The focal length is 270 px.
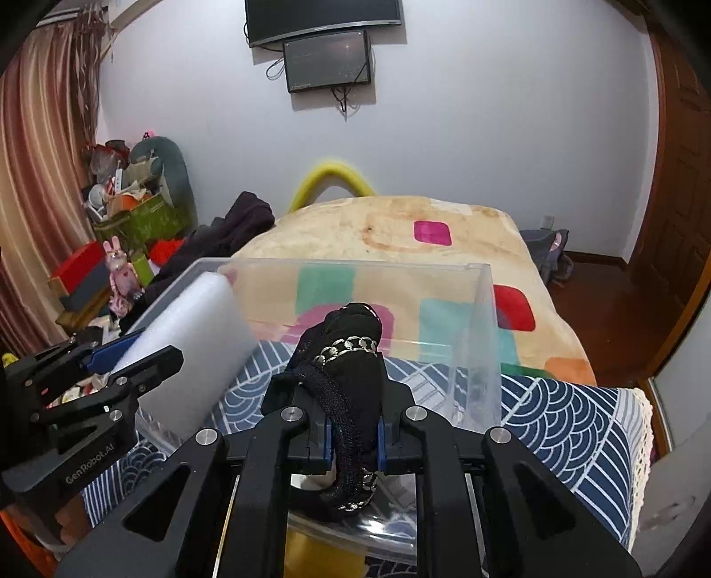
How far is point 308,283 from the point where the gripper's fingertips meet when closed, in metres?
0.102

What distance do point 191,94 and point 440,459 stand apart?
1786 mm

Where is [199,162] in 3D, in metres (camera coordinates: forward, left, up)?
(1.329, 0.889, 0.791)

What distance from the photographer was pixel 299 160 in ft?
4.265

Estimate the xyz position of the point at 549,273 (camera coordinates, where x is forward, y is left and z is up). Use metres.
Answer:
(1.151, -1.052, 0.114)

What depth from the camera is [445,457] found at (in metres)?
0.058

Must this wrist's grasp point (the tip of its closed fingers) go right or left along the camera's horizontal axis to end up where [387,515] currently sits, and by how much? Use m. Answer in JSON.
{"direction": "right", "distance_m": 0.020}

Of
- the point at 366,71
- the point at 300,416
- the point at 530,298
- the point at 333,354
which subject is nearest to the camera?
the point at 300,416

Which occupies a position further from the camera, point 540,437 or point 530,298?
point 530,298

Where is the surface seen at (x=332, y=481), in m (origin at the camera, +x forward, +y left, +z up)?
(0.083, 0.006, -0.067)

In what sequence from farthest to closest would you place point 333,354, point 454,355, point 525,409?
point 454,355, point 525,409, point 333,354

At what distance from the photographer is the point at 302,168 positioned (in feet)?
4.353

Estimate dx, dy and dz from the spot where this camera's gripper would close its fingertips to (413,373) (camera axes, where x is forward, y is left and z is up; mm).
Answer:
(61, -46, -20)

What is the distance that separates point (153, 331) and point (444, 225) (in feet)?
2.010

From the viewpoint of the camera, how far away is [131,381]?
0.105 metres

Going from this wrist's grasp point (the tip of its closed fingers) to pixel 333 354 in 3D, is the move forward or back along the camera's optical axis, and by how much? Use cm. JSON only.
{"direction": "back", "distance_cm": 2.1}

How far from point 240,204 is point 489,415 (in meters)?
0.845

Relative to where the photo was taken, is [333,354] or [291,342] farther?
[291,342]

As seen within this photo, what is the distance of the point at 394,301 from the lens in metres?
0.197

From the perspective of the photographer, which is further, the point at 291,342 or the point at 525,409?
the point at 291,342

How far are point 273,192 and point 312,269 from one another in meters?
1.398

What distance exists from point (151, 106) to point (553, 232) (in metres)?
2.462

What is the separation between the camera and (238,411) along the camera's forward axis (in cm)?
18.3

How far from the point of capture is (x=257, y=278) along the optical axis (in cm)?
22.6

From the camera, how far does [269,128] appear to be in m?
1.193

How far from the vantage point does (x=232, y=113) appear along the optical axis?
1.140m

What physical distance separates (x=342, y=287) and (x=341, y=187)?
4.223 feet
